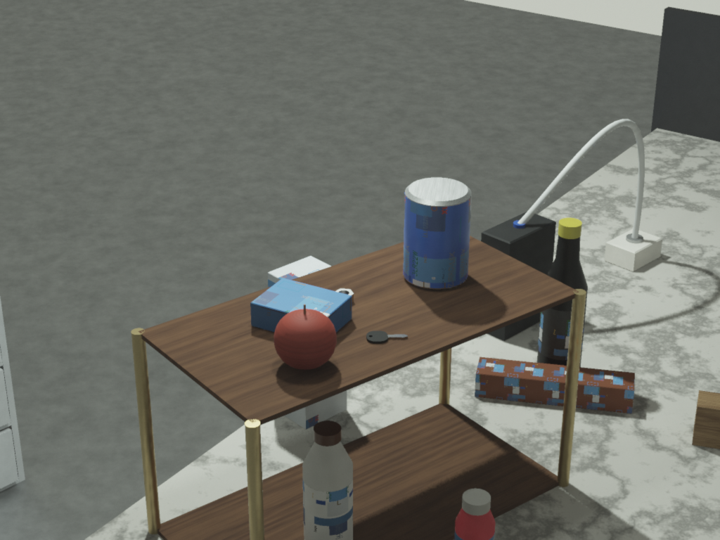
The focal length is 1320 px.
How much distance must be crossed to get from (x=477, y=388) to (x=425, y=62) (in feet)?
13.053

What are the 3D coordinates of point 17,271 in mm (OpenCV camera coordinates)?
(-1000, 5, 3852)

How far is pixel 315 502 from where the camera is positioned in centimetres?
143.0

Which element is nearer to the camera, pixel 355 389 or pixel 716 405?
pixel 716 405

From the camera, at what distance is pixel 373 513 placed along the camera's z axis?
5.044 ft

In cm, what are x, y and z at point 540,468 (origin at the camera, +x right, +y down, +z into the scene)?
(22.1, 24.3, 161.8)

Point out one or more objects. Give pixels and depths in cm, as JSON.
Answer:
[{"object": "box", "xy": [551, 384], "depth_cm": 174.2}, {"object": "can", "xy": [436, 233], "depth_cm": 144.7}]

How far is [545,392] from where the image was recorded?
5.738 ft

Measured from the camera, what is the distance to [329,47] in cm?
579.6

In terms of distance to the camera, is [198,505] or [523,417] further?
[523,417]

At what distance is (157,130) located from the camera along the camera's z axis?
4.882 m

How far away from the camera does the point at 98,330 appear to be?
3542 millimetres

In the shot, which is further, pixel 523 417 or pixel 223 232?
pixel 223 232

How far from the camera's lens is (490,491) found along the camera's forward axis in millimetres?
1576

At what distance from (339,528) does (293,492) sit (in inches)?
5.56

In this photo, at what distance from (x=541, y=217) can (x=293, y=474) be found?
561 millimetres

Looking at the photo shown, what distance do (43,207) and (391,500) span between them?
294.3 cm

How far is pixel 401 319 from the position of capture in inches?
56.04
